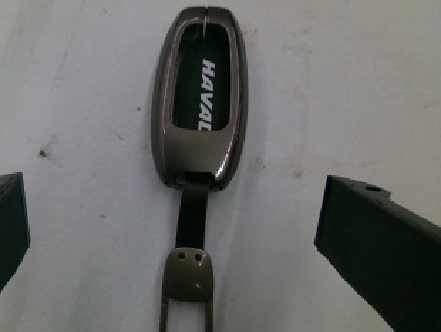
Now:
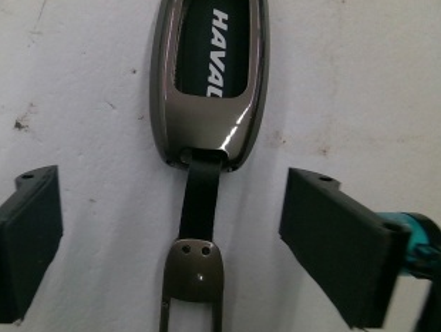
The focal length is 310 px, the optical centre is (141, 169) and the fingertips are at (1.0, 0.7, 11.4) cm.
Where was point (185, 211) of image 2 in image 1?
[180, 224]
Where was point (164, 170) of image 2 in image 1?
[163, 190]
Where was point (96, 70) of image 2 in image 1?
[107, 108]
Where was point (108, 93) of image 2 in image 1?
[117, 127]
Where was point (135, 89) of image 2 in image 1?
[140, 123]
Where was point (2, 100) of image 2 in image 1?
[29, 133]
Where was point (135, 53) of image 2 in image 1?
[140, 94]
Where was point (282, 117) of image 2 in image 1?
[262, 146]
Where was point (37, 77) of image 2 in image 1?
[59, 114]
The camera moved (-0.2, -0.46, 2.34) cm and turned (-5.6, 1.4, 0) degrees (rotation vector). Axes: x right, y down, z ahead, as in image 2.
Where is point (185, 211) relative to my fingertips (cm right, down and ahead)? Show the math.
Same point in image 1: (180, 224)
Lens distortion: small
Corrected for the turn = (180, 224) rotated by (5.6, -1.4, 0) degrees = (172, 193)
Parallax in y = 193 - 211 = -18 px
Pixels from centre = 193 - 169 = 24 px
Depth = (focal length * move down - pixels from centre * move ahead) / parallax = (310 * (-0.46) - 24 * 2.34) / (-18) = (-142.6 - 56.16) / (-18) = -198.76 / (-18) = 11.0 cm
Right of the camera = (x - centre x) * depth / focal length = (185 - 141) * 11.0 / 310 = 1.6 cm
Down from the camera = (y - centre y) * depth / focal length = (211 - 169) * 11.0 / 310 = 1.5 cm
From the fingertips = (right, down, depth) - fingertips = (1.6, 1.5, 11.0) - (1.0, 0.7, 11.4) = (0.6, 0.8, -0.4) cm
Would the fingertips close on that exact spot? yes
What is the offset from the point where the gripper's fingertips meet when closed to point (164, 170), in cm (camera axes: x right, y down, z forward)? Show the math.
Same point in image 1: (163, 190)
Lens distortion: small
Corrected for the turn = (163, 190) rotated by (5.6, -1.4, 0) degrees = (155, 160)
Parallax in y = 160 - 170 = -10 px
Pixels from centre = 160 - 169 = -9 px
Depth = (focal length * move down - pixels from centre * move ahead) / parallax = (310 * (-0.46) - (-9) * 2.34) / (-10) = (-142.6 - (-21.06)) / (-10) = -121.54 / (-10) = 12.2 cm
Right of the camera = (x - centre x) * depth / focal length = (164 - 141) * 12.2 / 310 = 0.9 cm
Down from the camera = (y - centre y) * depth / focal length = (170 - 169) * 12.2 / 310 = 0.0 cm
From the fingertips = (right, down, depth) - fingertips = (0.9, 0.0, 12.2) - (1.0, 0.7, 11.4) = (-0.1, -0.7, 0.8) cm
Would the fingertips close on that exact spot? maybe
